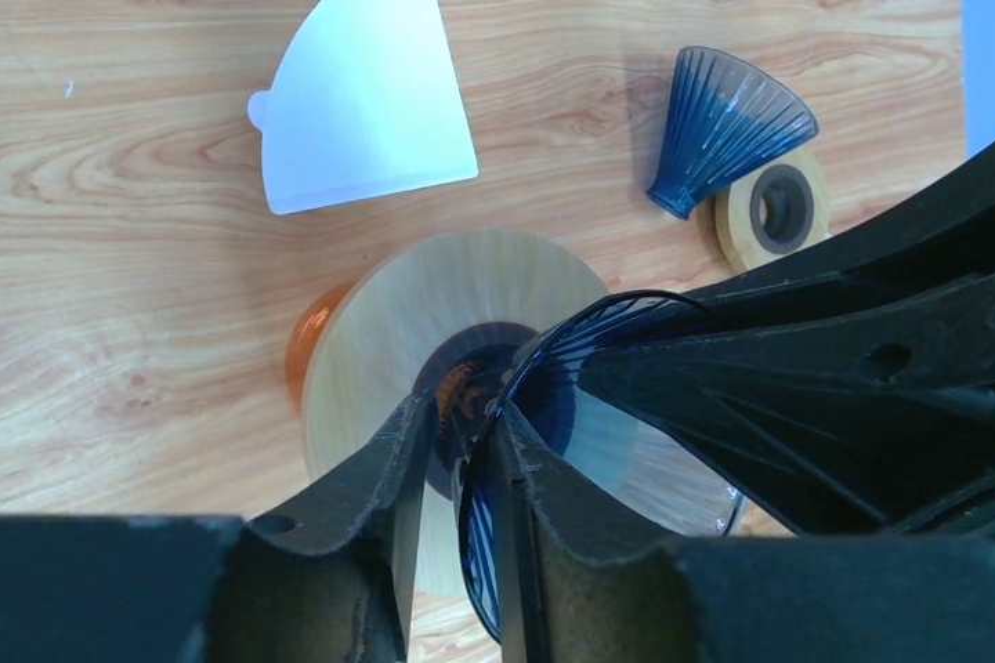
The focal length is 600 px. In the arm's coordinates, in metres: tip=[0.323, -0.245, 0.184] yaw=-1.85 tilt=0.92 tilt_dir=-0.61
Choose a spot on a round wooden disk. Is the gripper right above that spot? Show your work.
Round wooden disk: at (477, 276)
Where the gripper would land: (321, 356)
Gap right in the picture ≈ 0.020 m
Gap up in the picture ≈ 0.035 m
Picture right, in the arm's axes = (cos(yaw), sin(yaw)) = (cos(-1.85), sin(-1.85)) = (-0.276, -0.961)
Picture up, in the arm's axes = (-sin(yaw), cos(yaw)) = (0.961, -0.276)
Move = gap right * picture right + gap up * picture up = 0.020 * (-0.276, -0.961) + 0.035 * (0.961, -0.276) = (0.028, -0.029) m
Goal = tip + move = (0.323, -0.245) + (0.028, -0.029) = (0.351, -0.274) m
Distance to move = sqrt(0.028^2 + (-0.029)^2) = 0.040 m
Lined up (within 0.02 m)? 0.040 >= 0.02, so no
